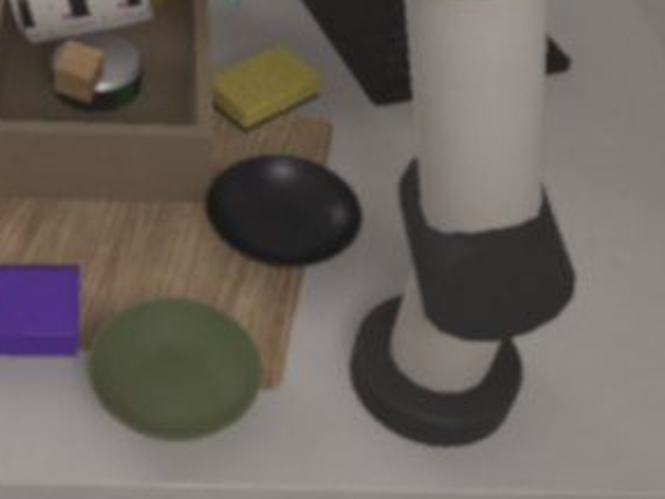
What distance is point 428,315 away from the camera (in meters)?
0.707

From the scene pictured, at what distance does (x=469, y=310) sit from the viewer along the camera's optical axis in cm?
70.8

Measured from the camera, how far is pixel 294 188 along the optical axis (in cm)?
95.0

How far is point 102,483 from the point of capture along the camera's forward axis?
741 millimetres

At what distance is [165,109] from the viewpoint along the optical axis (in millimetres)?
1005

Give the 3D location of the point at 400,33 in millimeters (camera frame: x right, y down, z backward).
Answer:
(65, -214, -1118)

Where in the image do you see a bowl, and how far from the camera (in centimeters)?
(282, 211), 93.6 centimeters

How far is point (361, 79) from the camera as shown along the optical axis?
1061 mm

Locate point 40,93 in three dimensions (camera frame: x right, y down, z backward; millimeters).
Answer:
(-270, -145, -996)

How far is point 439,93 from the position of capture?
0.606 meters

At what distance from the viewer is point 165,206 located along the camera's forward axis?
925 mm
